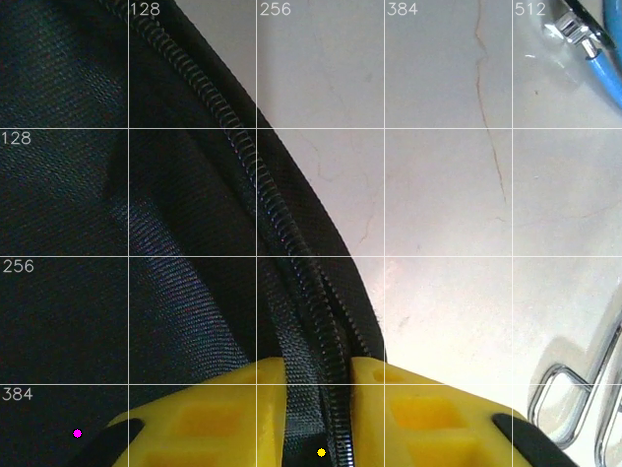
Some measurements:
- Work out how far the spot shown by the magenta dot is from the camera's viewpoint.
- Around 12.5 cm.
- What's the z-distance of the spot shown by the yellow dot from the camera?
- Around 10.0 cm.
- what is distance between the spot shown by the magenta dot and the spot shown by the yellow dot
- Around 8.3 cm.
